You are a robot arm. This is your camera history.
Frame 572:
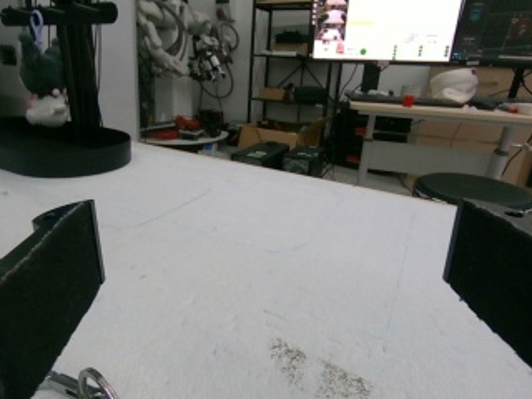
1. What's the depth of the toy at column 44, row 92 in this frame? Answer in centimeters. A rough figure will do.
49 centimetres
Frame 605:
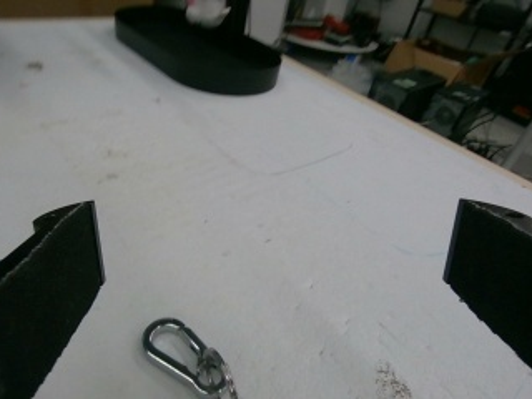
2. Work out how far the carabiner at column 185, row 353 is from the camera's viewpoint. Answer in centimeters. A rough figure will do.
17 centimetres
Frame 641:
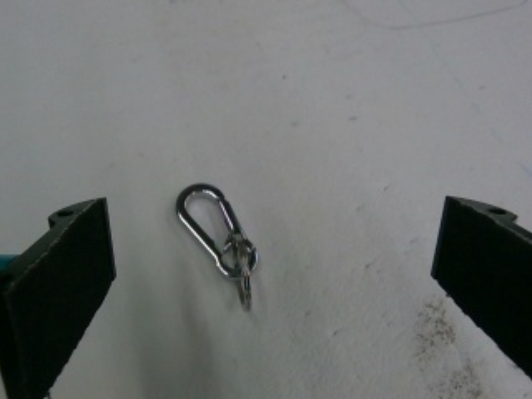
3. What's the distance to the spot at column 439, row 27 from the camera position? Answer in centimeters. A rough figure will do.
24 centimetres
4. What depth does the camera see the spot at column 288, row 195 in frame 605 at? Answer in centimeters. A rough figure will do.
29 centimetres
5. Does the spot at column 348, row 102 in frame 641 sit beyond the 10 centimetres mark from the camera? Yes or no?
yes
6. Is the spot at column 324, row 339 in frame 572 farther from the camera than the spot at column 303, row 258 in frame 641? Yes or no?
yes
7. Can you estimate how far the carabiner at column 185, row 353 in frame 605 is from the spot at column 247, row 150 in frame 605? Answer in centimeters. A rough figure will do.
20 centimetres
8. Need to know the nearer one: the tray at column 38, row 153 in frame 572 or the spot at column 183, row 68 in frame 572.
the tray at column 38, row 153 in frame 572
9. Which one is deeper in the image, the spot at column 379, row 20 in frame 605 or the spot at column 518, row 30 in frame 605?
the spot at column 379, row 20 in frame 605
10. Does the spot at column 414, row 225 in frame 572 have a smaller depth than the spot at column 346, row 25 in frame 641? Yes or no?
no
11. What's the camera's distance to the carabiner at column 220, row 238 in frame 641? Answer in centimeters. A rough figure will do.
16 centimetres
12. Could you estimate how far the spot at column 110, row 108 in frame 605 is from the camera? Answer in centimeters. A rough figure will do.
34 centimetres
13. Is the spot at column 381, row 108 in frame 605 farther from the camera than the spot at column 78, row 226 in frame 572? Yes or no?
yes
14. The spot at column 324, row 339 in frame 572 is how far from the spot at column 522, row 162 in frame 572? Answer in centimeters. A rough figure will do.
241 centimetres
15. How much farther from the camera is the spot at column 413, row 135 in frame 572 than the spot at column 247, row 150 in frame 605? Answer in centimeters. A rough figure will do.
206 centimetres
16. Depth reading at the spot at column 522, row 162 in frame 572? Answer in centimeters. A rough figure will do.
214 centimetres
